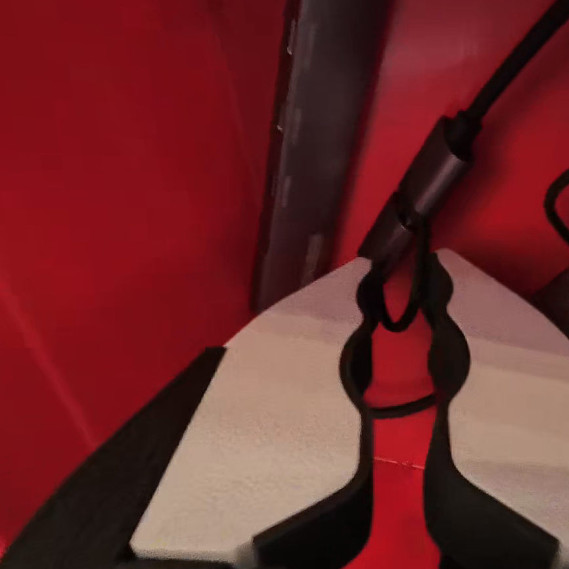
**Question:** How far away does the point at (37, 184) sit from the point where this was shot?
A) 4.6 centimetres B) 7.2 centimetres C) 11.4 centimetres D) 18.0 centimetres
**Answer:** C) 11.4 centimetres

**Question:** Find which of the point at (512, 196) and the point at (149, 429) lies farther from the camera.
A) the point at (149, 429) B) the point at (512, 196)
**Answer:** B) the point at (512, 196)

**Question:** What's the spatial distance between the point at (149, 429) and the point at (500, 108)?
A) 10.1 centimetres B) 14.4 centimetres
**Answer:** A) 10.1 centimetres

